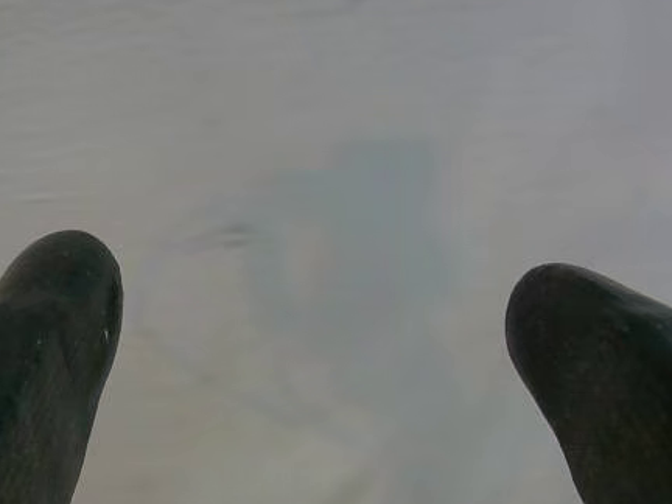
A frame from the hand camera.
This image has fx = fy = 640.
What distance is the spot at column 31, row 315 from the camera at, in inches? 2.8 inches
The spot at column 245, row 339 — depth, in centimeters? 30.3 centimeters
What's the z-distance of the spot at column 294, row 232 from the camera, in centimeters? 26.8 centimeters
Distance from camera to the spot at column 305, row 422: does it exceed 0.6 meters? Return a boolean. False
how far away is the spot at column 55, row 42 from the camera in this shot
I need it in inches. 7.2 inches
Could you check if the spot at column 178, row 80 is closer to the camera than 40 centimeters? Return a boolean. True
